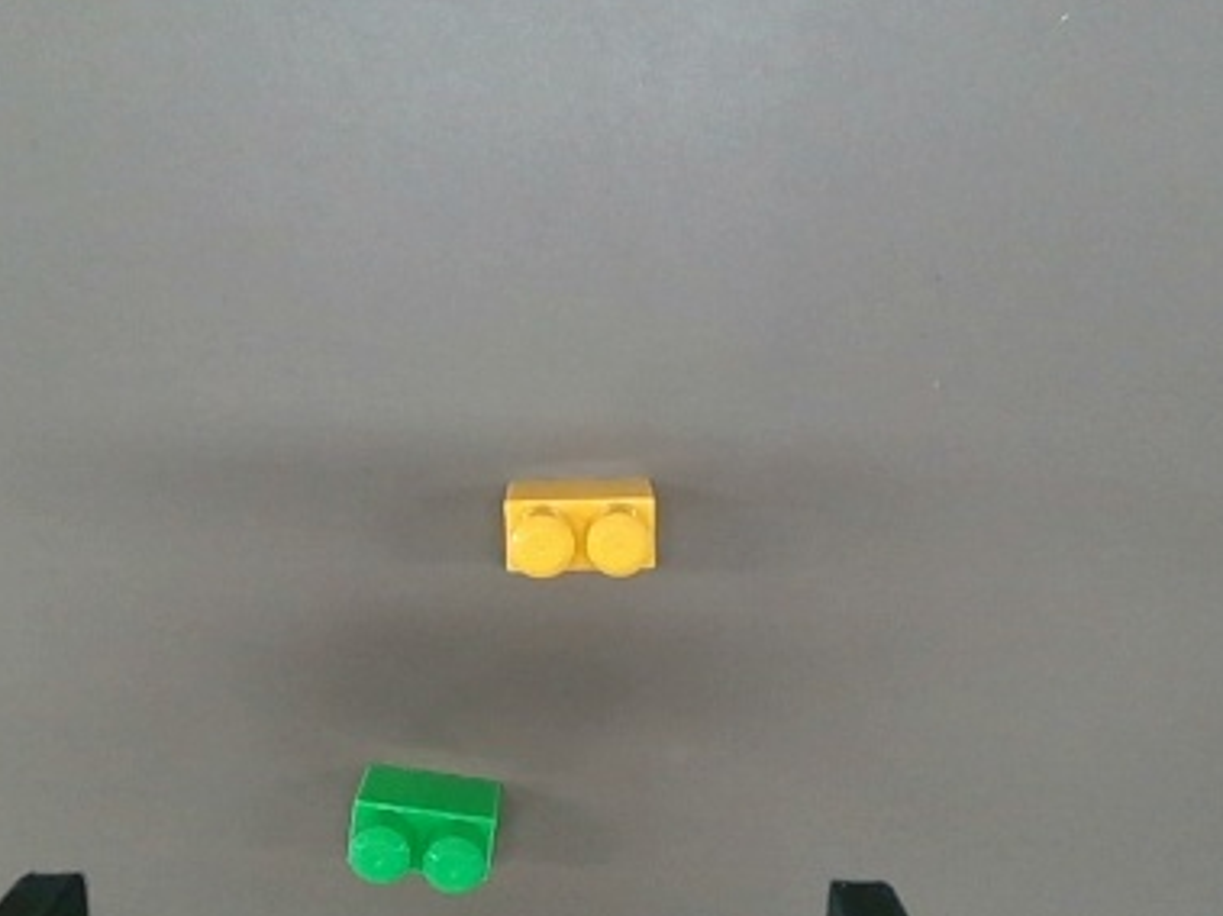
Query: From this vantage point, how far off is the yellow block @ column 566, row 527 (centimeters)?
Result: The yellow block @ column 566, row 527 sits about 51.4 cm away.
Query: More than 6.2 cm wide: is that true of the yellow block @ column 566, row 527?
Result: No.
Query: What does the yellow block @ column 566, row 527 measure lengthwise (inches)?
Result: I'd say 2.4 in.
